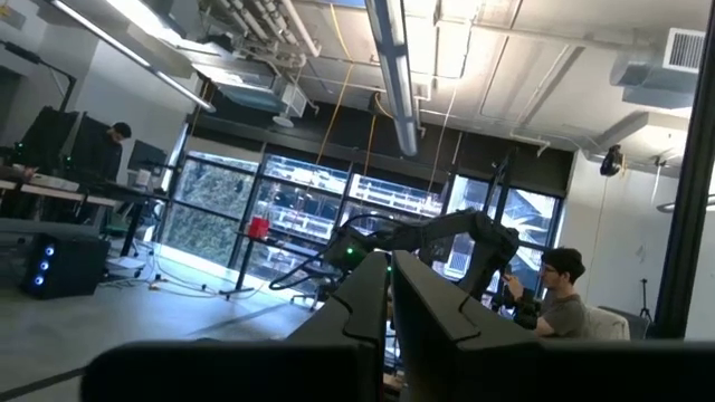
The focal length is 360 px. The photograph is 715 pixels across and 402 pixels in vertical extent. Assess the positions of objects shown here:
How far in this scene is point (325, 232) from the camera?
4.786m

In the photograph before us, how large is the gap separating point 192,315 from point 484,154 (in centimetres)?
375.0

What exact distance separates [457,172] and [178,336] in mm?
3509

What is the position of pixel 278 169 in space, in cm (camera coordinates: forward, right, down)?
(503.8, -112.8, -49.5)

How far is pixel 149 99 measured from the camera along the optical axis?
4621mm

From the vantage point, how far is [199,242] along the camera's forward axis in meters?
5.040

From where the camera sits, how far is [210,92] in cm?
527.4

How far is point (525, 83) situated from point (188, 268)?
4651 mm

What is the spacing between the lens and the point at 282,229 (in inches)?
192.59

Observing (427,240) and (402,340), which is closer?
(402,340)

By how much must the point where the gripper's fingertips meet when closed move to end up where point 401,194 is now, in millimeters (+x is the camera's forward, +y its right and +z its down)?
(4574, 527, -147)

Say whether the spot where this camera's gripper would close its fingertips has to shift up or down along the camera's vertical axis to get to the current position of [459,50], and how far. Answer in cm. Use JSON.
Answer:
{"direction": "up", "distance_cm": 136.9}

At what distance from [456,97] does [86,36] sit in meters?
4.111

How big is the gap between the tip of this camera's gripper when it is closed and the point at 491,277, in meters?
0.728

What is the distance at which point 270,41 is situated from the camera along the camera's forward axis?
146.49 inches

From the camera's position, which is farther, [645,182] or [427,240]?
[645,182]

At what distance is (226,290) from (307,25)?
3166 mm

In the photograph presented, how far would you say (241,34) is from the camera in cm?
372.1

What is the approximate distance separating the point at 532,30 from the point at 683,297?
106.93 inches

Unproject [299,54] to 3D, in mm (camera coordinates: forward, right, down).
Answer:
(3822, -634, -1595)

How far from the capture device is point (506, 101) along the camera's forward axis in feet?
12.338

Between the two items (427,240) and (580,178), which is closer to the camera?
(427,240)

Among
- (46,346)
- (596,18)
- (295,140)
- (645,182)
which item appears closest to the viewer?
(46,346)

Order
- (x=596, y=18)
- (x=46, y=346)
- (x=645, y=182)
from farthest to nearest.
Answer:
(x=645, y=182), (x=596, y=18), (x=46, y=346)

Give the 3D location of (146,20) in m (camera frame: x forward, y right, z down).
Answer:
(3.595, -2.137, -1.849)

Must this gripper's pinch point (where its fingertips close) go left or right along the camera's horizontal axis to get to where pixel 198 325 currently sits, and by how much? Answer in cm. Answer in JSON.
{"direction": "left", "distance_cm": 144.0}

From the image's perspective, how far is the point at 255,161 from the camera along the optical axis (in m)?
5.106
